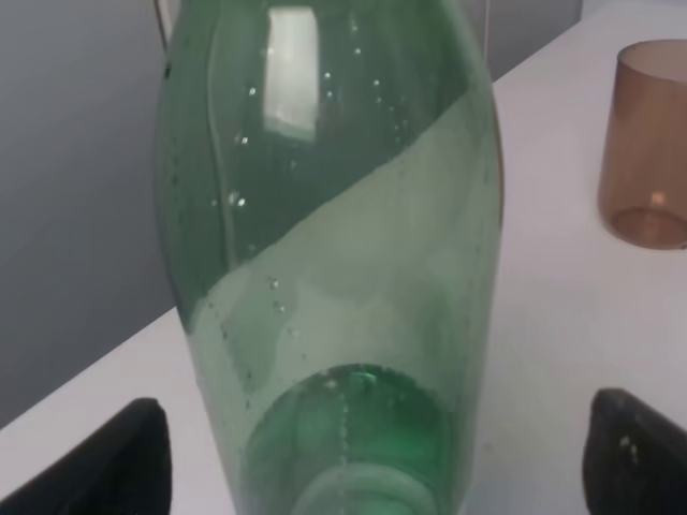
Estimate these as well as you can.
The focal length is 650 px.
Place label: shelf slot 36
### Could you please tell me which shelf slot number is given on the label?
Shelf slot 36

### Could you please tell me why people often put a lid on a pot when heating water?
A lid keeps heat and steam in, so the water boils faster and uses less energy.

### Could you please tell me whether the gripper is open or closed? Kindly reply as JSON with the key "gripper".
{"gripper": "open"}

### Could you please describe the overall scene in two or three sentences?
A translucent green bottle with small droplets or bubbles on it fills the middle of the view, resting on a pale surface. A translucent brown cup is partly visible at the upper right, and a grey area lies to the left. Two dark, blurry gripper tips appear at the lower left and lower right edges.

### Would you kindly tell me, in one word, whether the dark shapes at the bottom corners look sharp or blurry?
Blurry

### For the point at (583, 105) and the point at pixel (649, 145), how much farther from the camera is the first? (Unit: mm) Reply in plain English.
The distance from the camera to the point at (583, 105) exceeds that to the point at pixel (649, 145) by 212 millimeters.

### depth from camera for the point at (572, 39)
(Unit: mm) Reply in plain English.
The z-distance from the camera to the point at (572, 39) is 665 millimeters.

### Quick one: the point at (57, 436) or the point at (632, 277), which is farther out from the camera? Reply in plain English.
When the point at (632, 277) and the point at (57, 436) are compared by camera distance, the farther is the point at (632, 277).

